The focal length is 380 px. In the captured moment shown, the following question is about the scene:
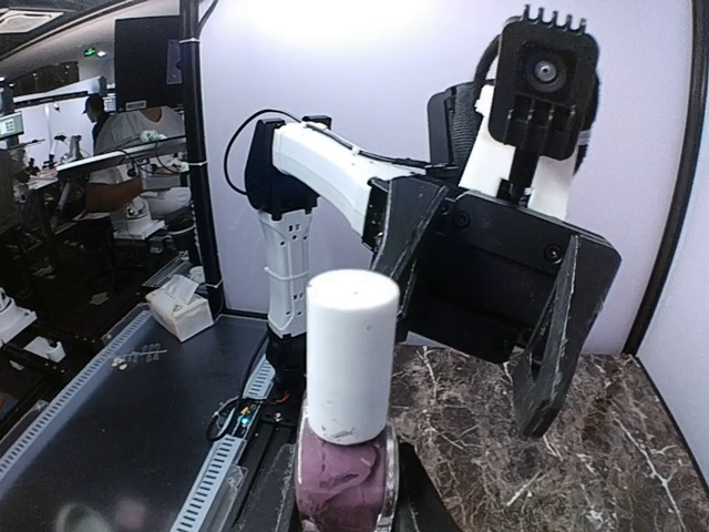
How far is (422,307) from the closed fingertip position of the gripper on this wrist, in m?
0.084

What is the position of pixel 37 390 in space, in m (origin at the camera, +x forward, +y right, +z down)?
(0.578, -0.635, 0.256)

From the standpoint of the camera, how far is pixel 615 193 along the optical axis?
0.621m

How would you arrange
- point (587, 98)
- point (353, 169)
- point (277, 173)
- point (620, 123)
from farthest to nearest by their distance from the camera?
point (620, 123)
point (277, 173)
point (353, 169)
point (587, 98)

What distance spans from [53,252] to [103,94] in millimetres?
1765

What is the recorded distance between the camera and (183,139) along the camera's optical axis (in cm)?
86.2

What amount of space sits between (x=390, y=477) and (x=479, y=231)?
10.9cm

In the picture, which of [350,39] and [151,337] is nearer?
[350,39]

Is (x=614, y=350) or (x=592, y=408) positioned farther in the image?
(x=614, y=350)

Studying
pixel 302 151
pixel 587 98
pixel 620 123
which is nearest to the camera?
pixel 587 98

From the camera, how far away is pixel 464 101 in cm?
21.0

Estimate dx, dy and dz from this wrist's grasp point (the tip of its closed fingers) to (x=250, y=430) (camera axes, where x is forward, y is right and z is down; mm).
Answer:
(470, -151, 213)

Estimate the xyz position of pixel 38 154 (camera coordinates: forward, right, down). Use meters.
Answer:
(2.577, -2.786, -1.021)

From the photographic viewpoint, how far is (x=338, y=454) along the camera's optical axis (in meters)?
0.065

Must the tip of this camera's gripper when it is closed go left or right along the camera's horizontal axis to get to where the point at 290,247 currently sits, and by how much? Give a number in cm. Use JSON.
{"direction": "left", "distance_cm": 7.2}

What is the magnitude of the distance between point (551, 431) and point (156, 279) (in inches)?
40.77

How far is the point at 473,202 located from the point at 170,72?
876mm

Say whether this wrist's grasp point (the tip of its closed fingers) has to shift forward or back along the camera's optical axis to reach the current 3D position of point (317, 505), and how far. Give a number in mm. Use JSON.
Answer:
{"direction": "back", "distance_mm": 30}

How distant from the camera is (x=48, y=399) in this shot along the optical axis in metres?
0.565

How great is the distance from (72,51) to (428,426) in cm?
510.3

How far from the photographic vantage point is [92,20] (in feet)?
10.101

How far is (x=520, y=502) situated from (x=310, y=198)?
1.716 ft

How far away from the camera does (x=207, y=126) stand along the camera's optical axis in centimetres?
70.1

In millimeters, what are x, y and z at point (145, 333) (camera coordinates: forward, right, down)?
(787, -458, 153)

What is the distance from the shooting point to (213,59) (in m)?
0.637

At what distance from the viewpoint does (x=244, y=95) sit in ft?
2.175
